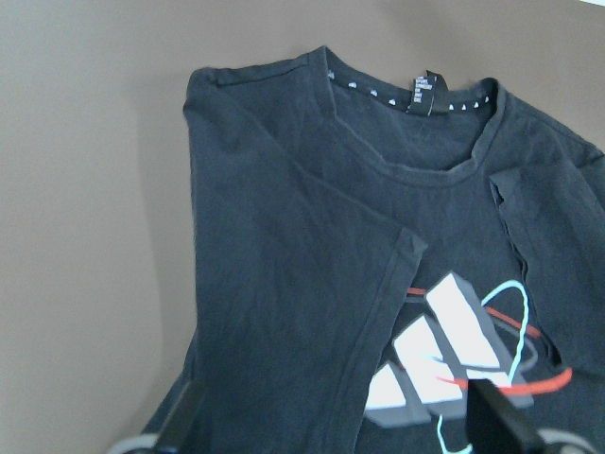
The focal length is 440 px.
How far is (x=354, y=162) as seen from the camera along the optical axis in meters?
0.368

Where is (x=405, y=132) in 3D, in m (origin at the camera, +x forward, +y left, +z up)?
(0.402, -0.093, 0.088)

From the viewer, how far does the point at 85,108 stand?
31.8cm

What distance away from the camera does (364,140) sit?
1.241 ft

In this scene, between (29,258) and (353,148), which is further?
(353,148)

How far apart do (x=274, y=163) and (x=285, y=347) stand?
0.141 metres

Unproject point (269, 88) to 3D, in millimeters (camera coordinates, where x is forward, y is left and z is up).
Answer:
(375, 28, 120)

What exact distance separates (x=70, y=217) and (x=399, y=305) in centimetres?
23.5

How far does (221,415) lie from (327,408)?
69mm

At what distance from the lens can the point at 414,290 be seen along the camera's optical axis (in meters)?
0.344

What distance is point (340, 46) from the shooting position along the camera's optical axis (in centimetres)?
41.5

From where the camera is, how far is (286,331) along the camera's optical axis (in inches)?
11.80

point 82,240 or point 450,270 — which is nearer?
point 82,240

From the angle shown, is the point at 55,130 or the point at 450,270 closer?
the point at 55,130

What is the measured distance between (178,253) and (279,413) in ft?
0.406

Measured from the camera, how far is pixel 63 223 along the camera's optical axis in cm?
28.3

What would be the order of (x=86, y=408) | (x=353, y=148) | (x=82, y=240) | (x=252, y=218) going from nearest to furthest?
(x=86, y=408) < (x=82, y=240) < (x=252, y=218) < (x=353, y=148)

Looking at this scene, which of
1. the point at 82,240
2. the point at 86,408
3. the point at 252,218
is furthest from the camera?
the point at 252,218

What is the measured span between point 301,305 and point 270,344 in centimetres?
3.5

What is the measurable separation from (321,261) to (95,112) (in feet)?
0.650

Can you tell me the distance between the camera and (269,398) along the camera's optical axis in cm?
28.1

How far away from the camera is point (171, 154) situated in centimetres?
32.4

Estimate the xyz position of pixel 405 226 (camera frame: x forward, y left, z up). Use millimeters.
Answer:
(361, -84, 2)
